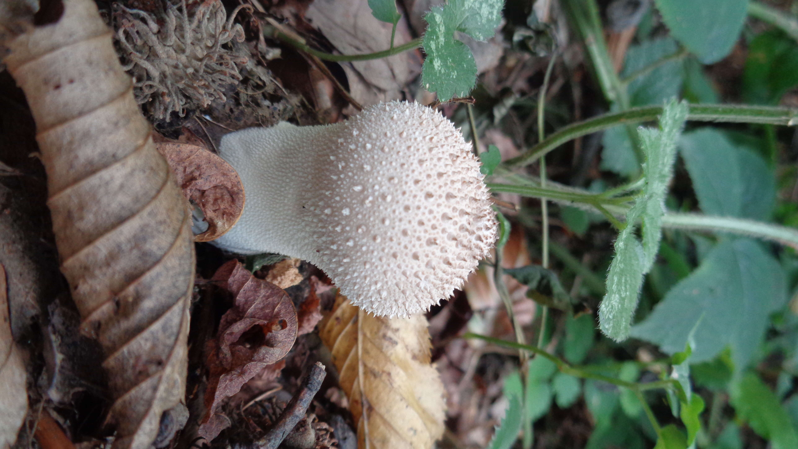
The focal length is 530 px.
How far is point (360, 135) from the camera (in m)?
0.093
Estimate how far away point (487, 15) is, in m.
0.105
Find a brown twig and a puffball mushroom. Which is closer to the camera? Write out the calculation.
Brown twig: at (317, 63), depth: about 12.2 cm
Puffball mushroom: at (367, 204), depth: about 8.8 cm
Comparison: 8.8 < 12.2
Answer: puffball mushroom
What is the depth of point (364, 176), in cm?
9.0
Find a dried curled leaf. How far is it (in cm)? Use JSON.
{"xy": [245, 338], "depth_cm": 10.6}
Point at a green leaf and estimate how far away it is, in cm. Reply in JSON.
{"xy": [651, 222], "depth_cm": 10.5}
